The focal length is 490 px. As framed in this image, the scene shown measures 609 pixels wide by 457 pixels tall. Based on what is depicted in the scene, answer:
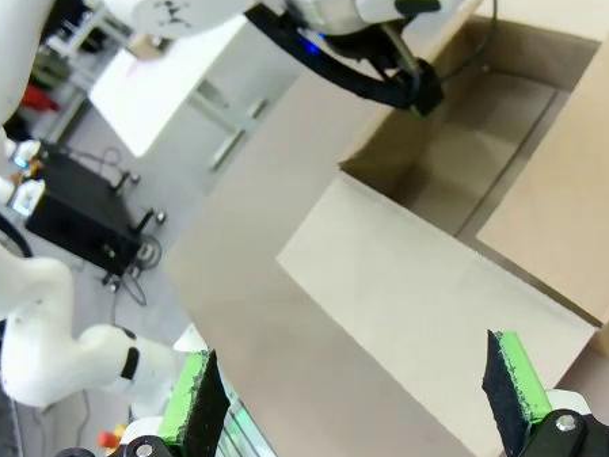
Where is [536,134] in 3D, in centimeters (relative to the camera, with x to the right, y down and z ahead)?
(27.1, -11.2, 53.1)

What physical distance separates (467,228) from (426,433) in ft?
0.758

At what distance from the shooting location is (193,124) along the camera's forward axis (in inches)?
129.04

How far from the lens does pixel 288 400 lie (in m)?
0.599

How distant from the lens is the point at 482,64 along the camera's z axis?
619 millimetres

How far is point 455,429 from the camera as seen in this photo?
13.89 inches

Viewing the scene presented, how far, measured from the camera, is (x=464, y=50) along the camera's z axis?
566 mm

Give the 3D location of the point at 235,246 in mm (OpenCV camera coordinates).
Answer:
(-114, 29, 807)

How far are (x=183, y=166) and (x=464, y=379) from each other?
2.882 m

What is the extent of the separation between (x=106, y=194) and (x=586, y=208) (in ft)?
10.322

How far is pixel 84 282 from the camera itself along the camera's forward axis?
10.687 feet

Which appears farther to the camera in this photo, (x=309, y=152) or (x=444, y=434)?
(x=309, y=152)

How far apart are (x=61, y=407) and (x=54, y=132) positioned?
3.858 metres

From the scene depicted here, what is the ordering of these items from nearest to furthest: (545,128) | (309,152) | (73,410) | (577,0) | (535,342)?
(535,342)
(577,0)
(545,128)
(309,152)
(73,410)

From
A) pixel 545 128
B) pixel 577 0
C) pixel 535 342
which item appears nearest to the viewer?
pixel 535 342

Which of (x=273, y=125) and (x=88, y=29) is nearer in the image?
(x=273, y=125)

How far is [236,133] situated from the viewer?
9.198 ft

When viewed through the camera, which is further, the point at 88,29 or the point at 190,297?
the point at 88,29

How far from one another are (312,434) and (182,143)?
9.608 ft

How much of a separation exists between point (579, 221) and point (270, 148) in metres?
0.615

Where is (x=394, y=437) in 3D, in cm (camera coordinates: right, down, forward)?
(9.3, 22.1, 48.7)

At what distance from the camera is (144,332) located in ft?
8.228

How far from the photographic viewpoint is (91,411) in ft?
8.236
